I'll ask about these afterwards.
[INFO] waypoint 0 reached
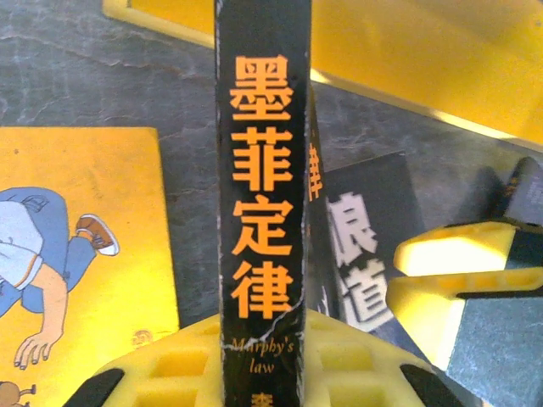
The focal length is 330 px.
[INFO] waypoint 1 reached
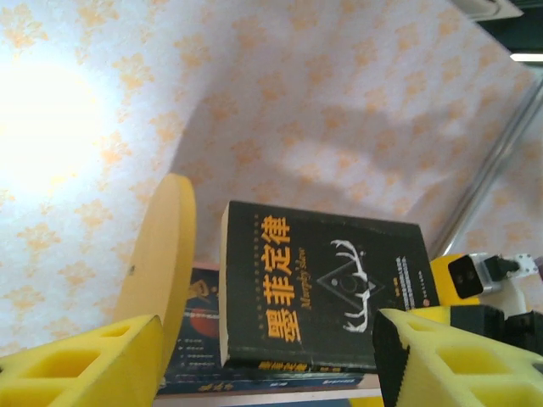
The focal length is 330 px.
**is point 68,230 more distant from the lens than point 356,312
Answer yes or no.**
Yes

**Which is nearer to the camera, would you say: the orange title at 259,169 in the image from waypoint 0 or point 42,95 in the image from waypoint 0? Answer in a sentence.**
That's the orange title at 259,169 in the image from waypoint 0.

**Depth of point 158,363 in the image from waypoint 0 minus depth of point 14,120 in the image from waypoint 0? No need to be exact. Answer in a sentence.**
My estimate is -95 mm.

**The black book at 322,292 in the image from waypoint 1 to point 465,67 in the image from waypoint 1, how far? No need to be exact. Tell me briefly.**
Around 661 mm, point to point.

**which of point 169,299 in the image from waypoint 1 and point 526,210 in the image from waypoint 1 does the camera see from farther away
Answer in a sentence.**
It's point 526,210 in the image from waypoint 1.

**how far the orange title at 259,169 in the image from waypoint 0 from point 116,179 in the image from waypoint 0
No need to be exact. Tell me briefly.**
Around 133 mm, point to point.

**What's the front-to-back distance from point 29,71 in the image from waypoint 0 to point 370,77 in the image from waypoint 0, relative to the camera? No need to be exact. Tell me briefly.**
94 mm behind.

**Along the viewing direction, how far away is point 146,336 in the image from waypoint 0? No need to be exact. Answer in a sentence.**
Point 146,336 in the image from waypoint 0 sits about 160 mm away.

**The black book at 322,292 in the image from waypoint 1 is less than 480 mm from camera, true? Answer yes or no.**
Yes

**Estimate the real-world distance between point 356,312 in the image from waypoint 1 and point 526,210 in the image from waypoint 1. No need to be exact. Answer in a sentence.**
My estimate is 714 mm.

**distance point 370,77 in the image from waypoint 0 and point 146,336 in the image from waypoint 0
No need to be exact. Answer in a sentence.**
My estimate is 239 mm.

